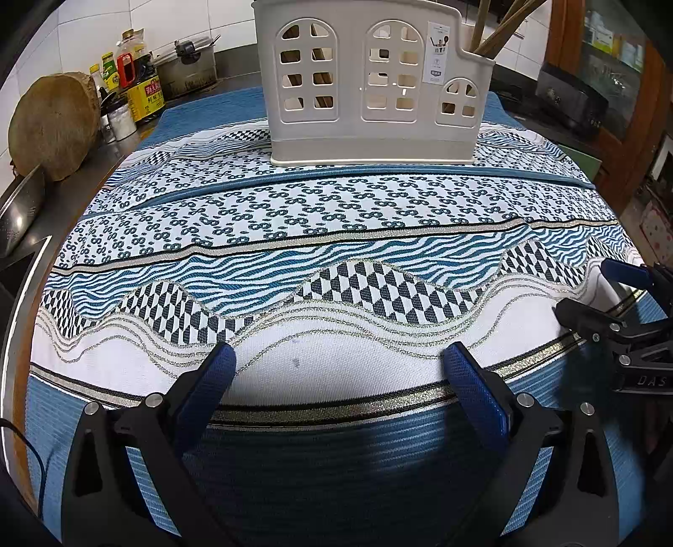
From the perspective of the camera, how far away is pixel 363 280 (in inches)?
5.46

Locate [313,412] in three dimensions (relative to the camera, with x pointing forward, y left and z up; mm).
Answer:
(99, 11, -60)

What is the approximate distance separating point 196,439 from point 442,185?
226 millimetres

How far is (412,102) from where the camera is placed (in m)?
0.162

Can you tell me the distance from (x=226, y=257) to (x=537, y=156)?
380mm

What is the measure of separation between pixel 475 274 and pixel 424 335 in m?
0.054

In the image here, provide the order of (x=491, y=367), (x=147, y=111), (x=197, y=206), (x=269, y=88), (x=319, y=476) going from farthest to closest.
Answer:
(x=147, y=111), (x=197, y=206), (x=269, y=88), (x=491, y=367), (x=319, y=476)

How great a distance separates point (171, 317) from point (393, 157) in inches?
7.94

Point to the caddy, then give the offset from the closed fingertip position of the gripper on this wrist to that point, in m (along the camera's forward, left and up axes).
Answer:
[370, 92], offset (0.025, -0.023, 0.165)

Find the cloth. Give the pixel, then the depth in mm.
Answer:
(336,235), 158 mm

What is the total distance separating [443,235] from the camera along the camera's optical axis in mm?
160

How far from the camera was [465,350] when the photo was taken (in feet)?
0.328

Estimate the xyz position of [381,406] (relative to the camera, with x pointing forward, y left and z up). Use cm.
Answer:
(10.0, -1.8, -5.8)

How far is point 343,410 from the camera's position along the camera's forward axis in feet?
0.326

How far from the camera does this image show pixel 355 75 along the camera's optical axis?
14.5 cm

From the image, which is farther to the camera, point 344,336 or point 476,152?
point 476,152

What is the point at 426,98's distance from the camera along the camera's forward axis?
15.9 centimetres

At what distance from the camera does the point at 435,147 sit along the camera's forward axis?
196mm

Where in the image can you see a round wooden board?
(52, 126)

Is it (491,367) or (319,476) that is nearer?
(319,476)
